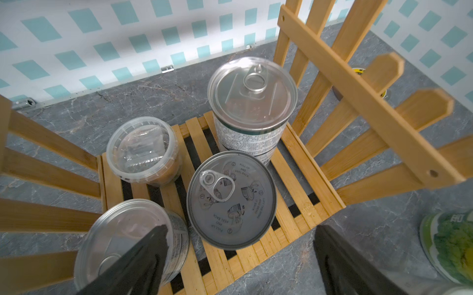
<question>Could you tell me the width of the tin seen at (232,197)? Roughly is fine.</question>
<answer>8cm</answer>
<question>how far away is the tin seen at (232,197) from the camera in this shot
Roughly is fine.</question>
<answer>14cm</answer>
